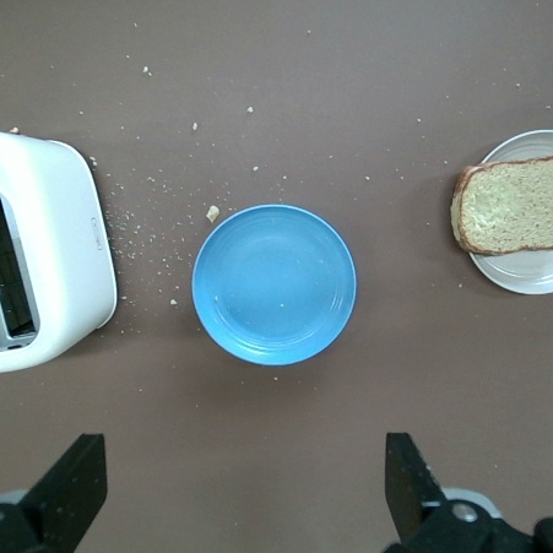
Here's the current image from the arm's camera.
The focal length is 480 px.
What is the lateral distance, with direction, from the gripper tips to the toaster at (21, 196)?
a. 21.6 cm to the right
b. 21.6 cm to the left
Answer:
b
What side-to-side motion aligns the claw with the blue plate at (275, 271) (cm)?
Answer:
0.7 cm to the right
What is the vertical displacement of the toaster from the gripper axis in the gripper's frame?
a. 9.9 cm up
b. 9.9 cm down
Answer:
a
